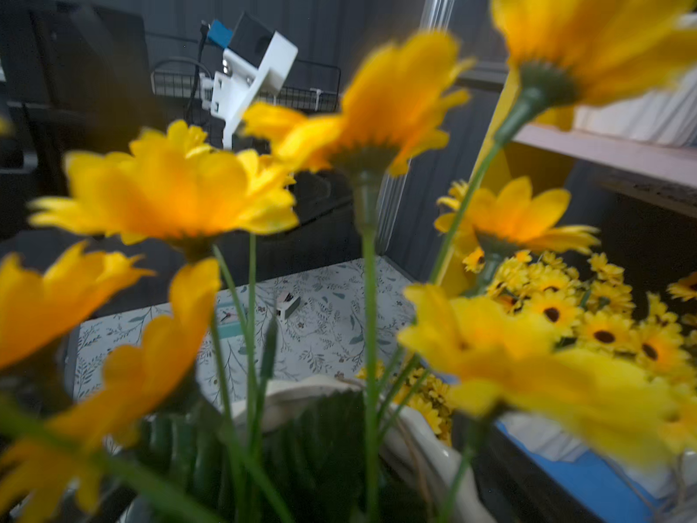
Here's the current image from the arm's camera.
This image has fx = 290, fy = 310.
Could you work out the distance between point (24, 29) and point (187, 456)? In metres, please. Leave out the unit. 0.217
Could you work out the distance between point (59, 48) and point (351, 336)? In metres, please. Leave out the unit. 0.540
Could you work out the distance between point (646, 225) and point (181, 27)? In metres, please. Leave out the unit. 0.762
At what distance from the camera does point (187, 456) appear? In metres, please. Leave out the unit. 0.076
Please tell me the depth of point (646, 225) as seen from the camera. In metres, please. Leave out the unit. 0.480
